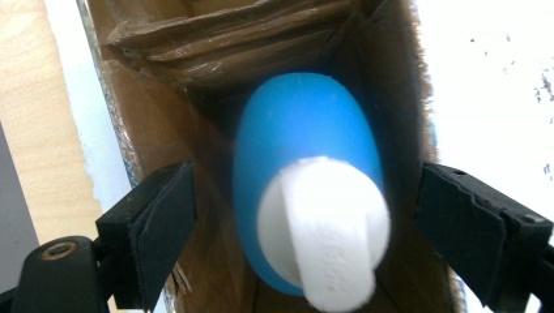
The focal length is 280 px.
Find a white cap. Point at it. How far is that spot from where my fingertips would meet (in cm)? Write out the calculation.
Where the fingertips would meet: pixel (301, 175), depth ≈ 11.4 cm
White cap: pixel (324, 222), depth ≈ 6.1 cm
Ahead = object depth − fingertip depth = 6.1 − 11.4 = -5.3 cm
Right of the fingertips ≈ 0.1 cm
Down from the fingertips ≈ 0.7 cm
Straight-line distance = √(ahead² + right² + down²) = √((-5.3)² + 0.1² + 0.7²) = 5.3 cm
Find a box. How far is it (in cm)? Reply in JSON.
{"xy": [187, 54], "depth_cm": 12.9}
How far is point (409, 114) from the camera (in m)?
0.099
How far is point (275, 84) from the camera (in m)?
0.108
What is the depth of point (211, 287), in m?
0.133
